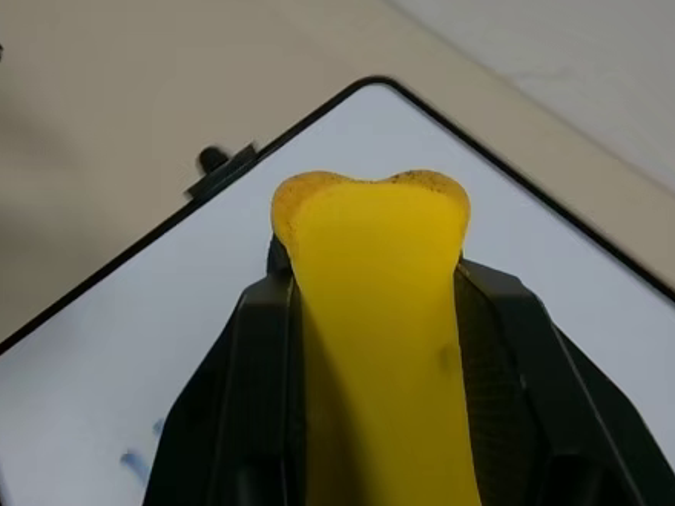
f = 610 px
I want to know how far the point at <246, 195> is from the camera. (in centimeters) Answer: About 22 cm
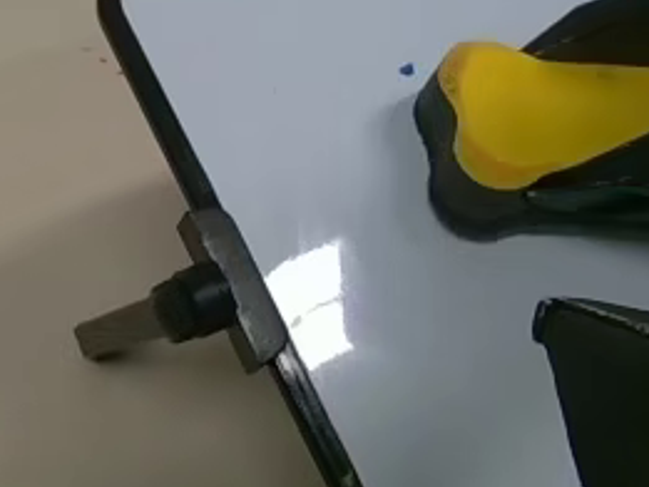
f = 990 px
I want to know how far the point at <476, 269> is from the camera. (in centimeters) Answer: About 22 cm
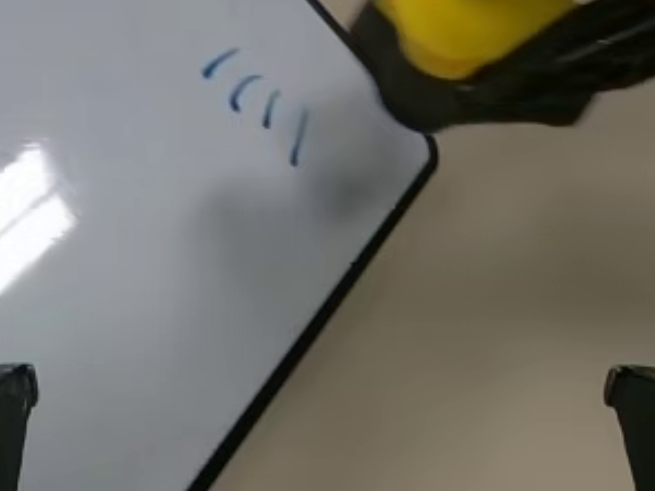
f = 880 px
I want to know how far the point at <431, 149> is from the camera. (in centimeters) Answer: About 33 cm
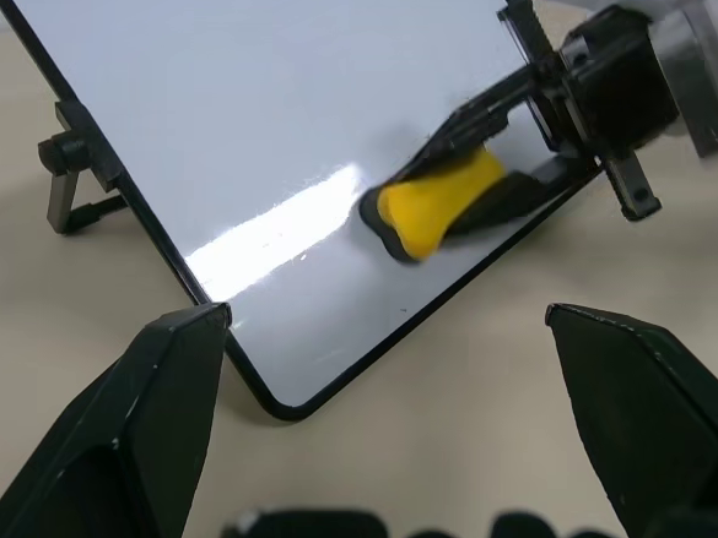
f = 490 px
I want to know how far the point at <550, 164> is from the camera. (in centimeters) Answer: About 22 cm
